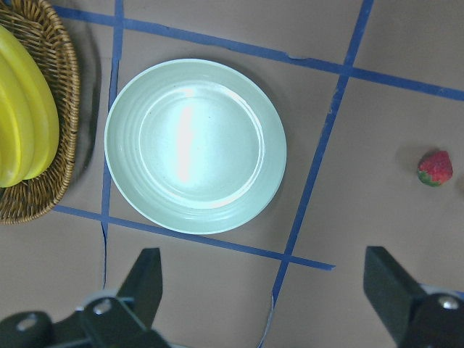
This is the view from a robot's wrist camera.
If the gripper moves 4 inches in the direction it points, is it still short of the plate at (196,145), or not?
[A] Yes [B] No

A

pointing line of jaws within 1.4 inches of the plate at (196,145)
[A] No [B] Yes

A

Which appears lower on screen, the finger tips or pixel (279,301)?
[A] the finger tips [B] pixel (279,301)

B

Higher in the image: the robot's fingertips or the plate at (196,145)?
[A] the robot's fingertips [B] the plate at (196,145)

B

